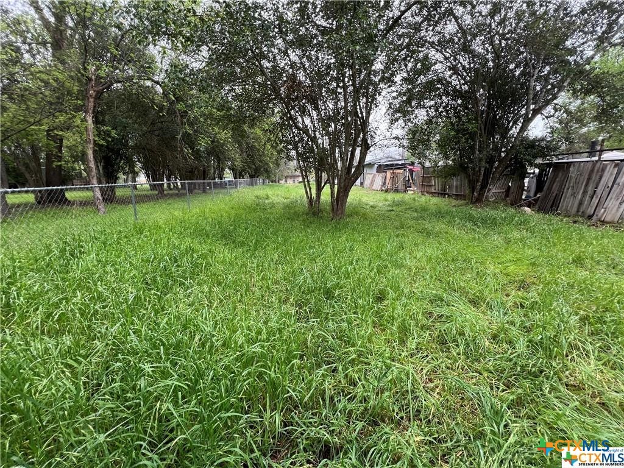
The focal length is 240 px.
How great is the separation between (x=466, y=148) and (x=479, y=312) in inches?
345

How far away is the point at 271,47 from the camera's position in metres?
4.43

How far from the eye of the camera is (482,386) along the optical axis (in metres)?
1.46

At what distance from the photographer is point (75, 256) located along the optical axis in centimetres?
296

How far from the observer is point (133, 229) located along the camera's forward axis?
4.44m

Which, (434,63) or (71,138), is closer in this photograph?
(434,63)

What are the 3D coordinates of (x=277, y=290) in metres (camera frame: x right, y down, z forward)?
(-0.37, 0.61, 2.54)

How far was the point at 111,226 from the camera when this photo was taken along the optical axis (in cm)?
454

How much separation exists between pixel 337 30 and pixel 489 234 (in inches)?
184

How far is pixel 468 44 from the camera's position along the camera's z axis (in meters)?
7.06

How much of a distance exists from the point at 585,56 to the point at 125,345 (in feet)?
36.7

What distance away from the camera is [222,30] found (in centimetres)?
424

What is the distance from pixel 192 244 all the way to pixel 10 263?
1.77 meters

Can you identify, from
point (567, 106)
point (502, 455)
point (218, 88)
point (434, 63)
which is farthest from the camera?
point (567, 106)

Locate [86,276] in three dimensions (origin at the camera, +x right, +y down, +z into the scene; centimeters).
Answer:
(-232, 44, 246)

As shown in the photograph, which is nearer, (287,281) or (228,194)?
(287,281)

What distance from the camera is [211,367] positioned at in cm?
145

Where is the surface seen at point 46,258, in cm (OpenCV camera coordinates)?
(-305, 28, 274)

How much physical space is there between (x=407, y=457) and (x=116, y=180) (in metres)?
20.7

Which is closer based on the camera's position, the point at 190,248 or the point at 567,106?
the point at 190,248

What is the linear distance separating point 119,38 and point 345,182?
314 inches

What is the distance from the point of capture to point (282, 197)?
1289 cm

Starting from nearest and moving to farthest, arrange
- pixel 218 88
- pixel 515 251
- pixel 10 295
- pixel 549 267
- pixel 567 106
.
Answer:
pixel 10 295
pixel 549 267
pixel 515 251
pixel 218 88
pixel 567 106
